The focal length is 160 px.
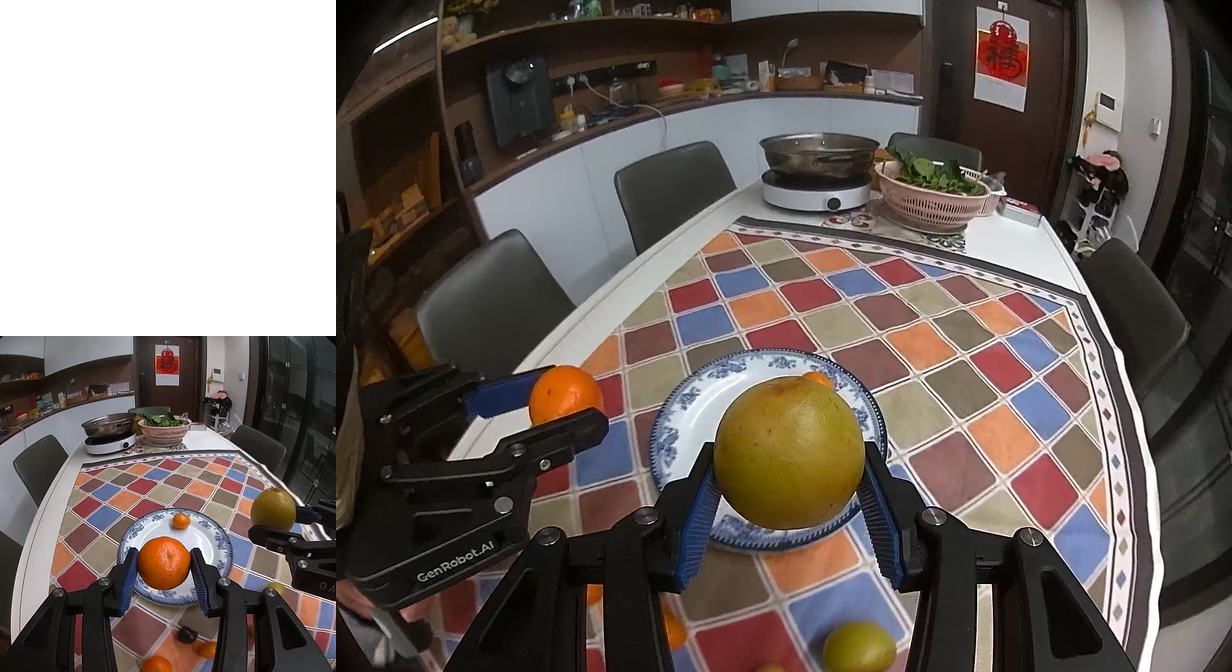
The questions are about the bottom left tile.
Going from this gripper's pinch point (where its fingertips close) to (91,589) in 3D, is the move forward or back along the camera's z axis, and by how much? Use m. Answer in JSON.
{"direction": "back", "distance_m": 0.065}

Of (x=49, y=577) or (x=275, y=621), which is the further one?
(x=49, y=577)

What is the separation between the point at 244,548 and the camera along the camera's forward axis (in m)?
0.299

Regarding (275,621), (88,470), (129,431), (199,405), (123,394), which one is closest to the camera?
(275,621)

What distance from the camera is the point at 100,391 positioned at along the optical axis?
139.4 centimetres

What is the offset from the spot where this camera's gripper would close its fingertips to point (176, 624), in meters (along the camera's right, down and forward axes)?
(0.017, 0.143, 0.064)

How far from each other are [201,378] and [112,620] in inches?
96.44

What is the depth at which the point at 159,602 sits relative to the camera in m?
0.209

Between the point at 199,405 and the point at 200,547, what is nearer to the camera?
the point at 200,547

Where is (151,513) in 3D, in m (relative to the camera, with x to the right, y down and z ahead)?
(-0.036, 0.022, 0.356)

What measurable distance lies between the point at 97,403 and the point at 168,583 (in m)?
1.869

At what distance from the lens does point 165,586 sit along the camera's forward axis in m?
0.091

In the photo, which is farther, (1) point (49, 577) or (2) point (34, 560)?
(2) point (34, 560)

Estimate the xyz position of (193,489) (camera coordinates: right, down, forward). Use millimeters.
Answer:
(73, -43, 450)

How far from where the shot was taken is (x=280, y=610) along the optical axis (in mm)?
47

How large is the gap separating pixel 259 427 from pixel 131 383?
1.604 metres

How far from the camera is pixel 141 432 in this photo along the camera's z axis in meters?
0.745

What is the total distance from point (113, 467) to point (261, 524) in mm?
537

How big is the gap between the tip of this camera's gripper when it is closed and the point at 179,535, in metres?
0.198

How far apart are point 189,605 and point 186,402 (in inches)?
95.21

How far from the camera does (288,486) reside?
1.245m

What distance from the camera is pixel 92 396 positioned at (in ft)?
4.473

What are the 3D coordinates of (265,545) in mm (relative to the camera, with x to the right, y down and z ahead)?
(84, 34, 114)

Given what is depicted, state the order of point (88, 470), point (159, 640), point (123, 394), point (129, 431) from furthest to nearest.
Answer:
1. point (123, 394)
2. point (129, 431)
3. point (88, 470)
4. point (159, 640)

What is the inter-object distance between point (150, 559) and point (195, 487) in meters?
0.382

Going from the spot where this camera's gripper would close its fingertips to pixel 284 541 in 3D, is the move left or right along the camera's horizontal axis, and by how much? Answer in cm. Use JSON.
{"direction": "right", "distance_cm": 9.4}

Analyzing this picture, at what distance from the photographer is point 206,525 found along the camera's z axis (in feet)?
1.092
